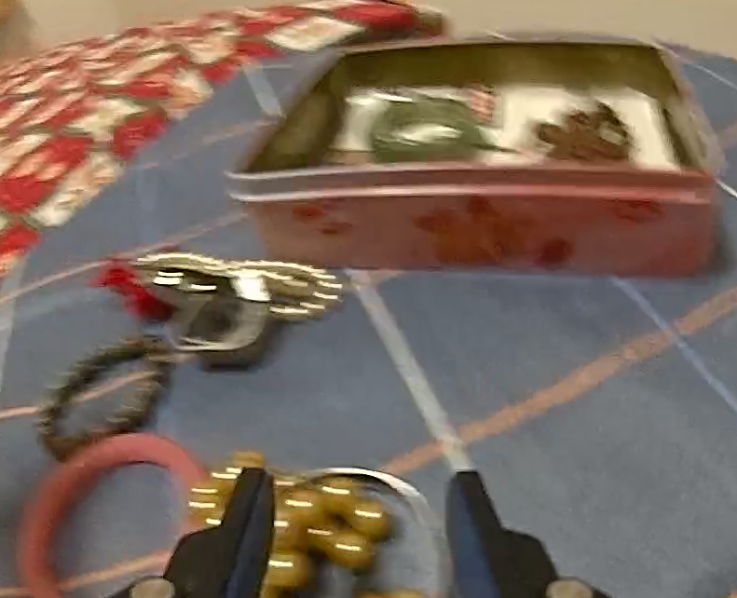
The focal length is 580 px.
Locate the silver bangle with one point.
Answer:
(439, 546)

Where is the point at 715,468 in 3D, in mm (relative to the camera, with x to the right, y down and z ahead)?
(105, 49, 144)

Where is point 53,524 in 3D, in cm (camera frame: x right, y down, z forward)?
(-11.6, 8.1, 17.5)

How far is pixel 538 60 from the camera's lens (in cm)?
30.1

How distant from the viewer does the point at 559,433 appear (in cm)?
16.7

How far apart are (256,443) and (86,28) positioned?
2.472 meters

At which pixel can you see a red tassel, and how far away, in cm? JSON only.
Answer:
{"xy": [136, 291], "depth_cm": 24.8}

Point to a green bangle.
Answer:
(429,127)

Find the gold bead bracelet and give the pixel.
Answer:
(331, 546)

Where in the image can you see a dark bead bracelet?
(98,397)

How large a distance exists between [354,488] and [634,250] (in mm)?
135

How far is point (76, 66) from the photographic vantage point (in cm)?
76.4

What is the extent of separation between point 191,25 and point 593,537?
77.1cm

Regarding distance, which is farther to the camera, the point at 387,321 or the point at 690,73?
the point at 690,73

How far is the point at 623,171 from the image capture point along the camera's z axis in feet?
0.595

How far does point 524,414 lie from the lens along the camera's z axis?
17.5cm

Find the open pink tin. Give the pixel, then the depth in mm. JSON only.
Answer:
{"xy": [480, 229], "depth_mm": 215}

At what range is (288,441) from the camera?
0.613 feet

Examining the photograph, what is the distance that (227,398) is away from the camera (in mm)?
207

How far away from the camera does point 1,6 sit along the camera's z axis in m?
1.629

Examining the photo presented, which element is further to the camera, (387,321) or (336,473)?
(387,321)

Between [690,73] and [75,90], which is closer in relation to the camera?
[690,73]

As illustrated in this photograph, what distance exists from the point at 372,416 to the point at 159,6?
2.204m
